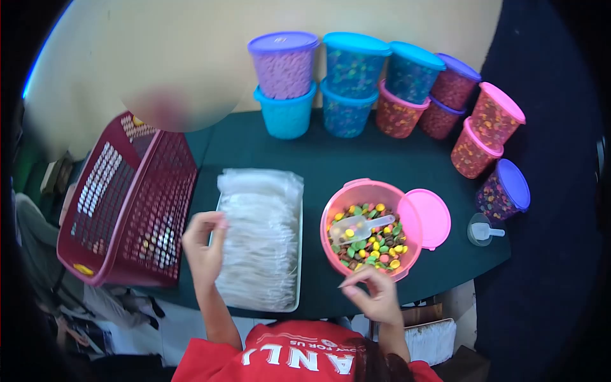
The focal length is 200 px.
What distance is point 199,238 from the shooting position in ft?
0.731

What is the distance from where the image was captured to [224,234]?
0.242m

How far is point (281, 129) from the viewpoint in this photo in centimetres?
67.9

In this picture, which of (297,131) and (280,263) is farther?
(297,131)

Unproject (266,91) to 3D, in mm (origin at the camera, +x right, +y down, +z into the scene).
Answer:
(-140, -296, 559)

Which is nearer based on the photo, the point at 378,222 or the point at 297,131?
the point at 378,222

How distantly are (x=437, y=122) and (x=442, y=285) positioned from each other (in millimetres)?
928

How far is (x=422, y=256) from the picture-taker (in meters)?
0.957

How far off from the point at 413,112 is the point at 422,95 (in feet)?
0.258

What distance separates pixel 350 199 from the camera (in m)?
0.479

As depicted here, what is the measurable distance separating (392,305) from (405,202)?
409 mm

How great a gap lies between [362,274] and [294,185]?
0.269 m

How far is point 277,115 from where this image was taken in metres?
0.621

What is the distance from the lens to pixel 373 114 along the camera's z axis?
0.764 metres

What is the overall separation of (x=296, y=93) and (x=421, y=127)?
593mm

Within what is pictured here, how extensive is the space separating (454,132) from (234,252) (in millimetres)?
978

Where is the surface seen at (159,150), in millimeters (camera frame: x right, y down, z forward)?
(-373, -84, 371)

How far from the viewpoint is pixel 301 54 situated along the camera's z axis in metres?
0.451

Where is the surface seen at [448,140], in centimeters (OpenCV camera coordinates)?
(64.8, -20.8, 73.5)

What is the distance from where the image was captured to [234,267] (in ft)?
1.256
